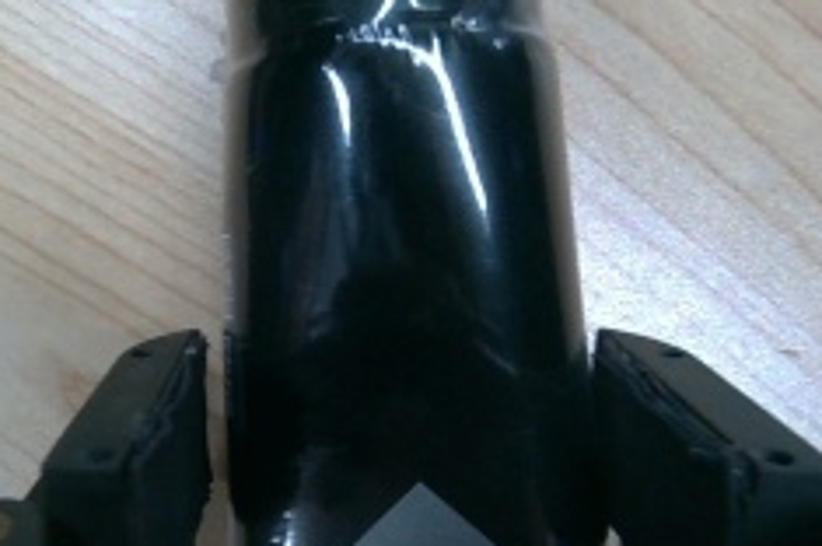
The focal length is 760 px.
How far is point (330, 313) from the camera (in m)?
0.078
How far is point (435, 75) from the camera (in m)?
0.076
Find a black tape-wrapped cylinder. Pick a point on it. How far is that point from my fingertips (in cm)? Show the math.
Where the fingertips would meet: at (391, 386), depth ~ 11.2 cm
Black tape-wrapped cylinder: at (407, 348), depth ~ 7.7 cm
Forward = object depth - fingertip depth = 7.7 - 11.2 = -3.5 cm
Right of the fingertips ~ -0.1 cm
Down from the fingertips ~ -0.6 cm
Total distance = sqrt(forward**2 + right**2 + down**2) = sqrt((-3.5)**2 + (-0.1)**2 + (-0.6)**2) = 3.6 cm
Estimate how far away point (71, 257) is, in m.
0.115
